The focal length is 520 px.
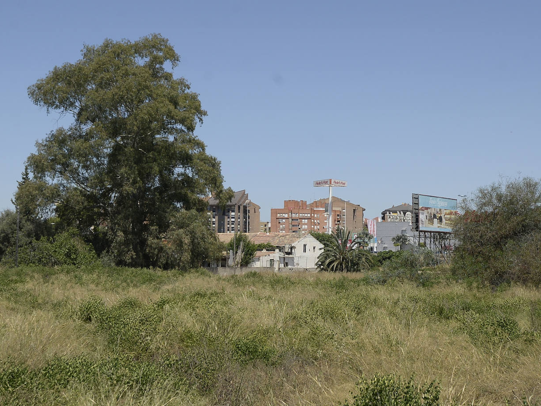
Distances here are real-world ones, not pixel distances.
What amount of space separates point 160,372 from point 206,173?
2972 centimetres

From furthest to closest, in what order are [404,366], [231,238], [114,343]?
[231,238]
[114,343]
[404,366]

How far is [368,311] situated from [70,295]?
30.3 ft

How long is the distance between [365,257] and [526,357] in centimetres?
3063

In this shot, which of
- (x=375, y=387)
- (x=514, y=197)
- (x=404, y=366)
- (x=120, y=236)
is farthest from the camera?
(x=120, y=236)

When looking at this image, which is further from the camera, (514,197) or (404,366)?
(514,197)

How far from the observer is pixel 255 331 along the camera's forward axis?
35.3ft

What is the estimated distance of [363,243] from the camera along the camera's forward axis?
3913 centimetres

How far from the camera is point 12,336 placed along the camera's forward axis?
825cm

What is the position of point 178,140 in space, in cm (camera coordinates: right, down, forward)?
(-625, -422, 3528)

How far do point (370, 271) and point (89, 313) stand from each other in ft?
64.5

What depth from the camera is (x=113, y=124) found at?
3395 centimetres

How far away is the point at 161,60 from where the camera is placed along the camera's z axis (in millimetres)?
37182

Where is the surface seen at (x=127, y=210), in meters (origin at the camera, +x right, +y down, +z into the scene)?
(-9.24, 0.48, 33.68)

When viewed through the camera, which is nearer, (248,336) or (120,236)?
(248,336)

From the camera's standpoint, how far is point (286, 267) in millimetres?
61009

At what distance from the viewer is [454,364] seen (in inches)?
317

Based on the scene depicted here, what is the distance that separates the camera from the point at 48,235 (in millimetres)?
36458

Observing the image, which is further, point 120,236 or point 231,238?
point 231,238

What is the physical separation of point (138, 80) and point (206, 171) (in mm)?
7536

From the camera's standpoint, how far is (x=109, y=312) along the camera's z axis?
38.5ft

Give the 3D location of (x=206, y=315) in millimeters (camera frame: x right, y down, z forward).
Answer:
(-1420, 2481, 11493)

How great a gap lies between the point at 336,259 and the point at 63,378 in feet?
107
